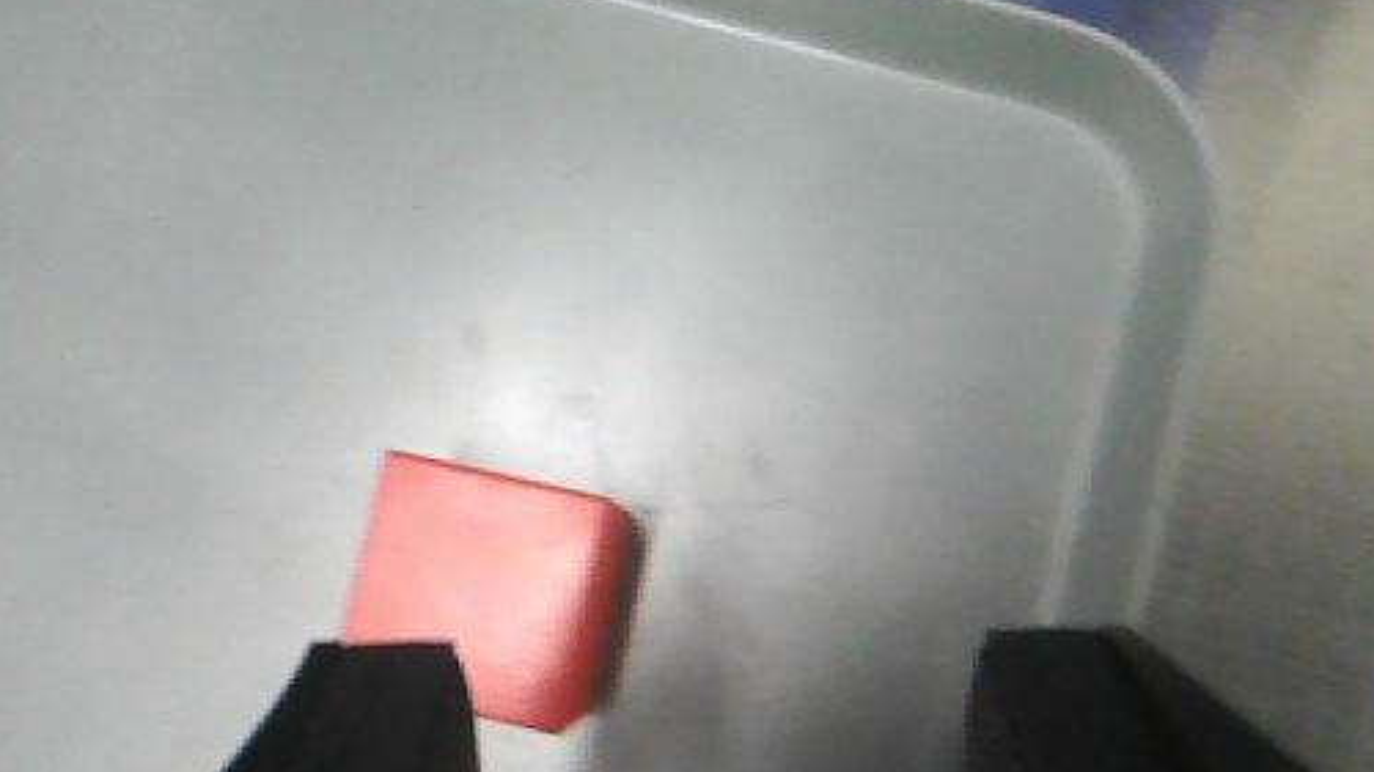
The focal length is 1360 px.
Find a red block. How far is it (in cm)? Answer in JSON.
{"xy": [498, 567], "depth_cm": 19.3}
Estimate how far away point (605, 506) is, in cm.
19.5
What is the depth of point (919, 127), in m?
0.238
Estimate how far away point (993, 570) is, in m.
0.228
